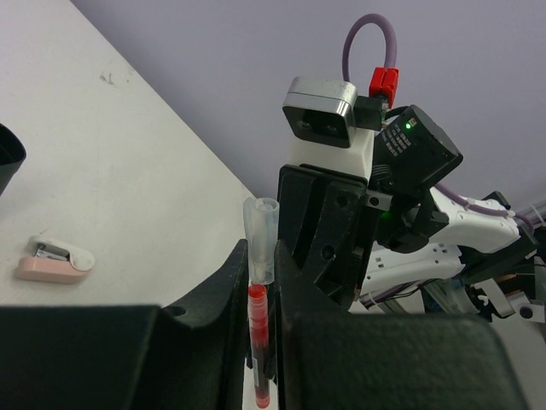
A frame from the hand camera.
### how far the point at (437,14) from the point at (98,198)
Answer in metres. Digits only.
0.615

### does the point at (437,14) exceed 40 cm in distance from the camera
yes

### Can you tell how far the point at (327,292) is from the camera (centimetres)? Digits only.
9.0

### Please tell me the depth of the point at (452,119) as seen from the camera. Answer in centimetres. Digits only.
62.9

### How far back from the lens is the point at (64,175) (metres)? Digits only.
0.432

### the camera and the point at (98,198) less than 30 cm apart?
no

